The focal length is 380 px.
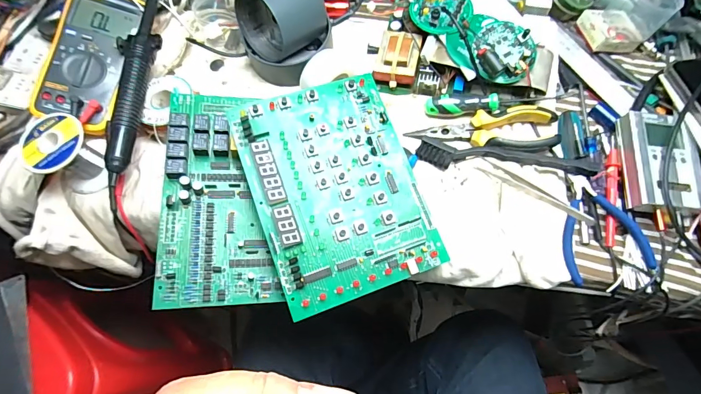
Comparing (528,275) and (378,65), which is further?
(378,65)

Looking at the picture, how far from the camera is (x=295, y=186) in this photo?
0.371 meters

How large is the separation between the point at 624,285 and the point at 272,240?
0.349 metres

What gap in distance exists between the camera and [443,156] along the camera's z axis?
16.12 inches

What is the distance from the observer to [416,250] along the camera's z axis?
37.1 cm

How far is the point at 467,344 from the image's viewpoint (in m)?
0.555

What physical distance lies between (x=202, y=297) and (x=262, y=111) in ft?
0.623

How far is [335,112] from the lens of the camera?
1.307 feet

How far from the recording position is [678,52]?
0.461 m

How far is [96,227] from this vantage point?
0.438 m

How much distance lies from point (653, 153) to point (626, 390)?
736 millimetres

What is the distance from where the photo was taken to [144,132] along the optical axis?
1.428ft

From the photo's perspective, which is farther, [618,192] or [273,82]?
[273,82]

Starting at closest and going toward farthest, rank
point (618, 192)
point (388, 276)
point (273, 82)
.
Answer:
point (388, 276), point (618, 192), point (273, 82)

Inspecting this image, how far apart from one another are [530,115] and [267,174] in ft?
0.946

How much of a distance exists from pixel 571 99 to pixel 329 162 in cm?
30.8

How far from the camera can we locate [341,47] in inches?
19.36

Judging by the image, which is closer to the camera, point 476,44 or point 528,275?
point 528,275

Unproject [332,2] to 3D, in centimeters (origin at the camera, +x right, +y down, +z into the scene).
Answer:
(-2.3, -25.5, 50.2)

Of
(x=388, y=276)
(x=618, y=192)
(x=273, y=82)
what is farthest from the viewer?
(x=273, y=82)

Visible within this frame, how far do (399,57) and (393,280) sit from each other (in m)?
0.250

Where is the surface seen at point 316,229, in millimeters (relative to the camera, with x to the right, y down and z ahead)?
(-33, 31, 363)

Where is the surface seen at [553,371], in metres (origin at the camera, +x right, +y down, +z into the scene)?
(0.454, 0.392, 0.857)
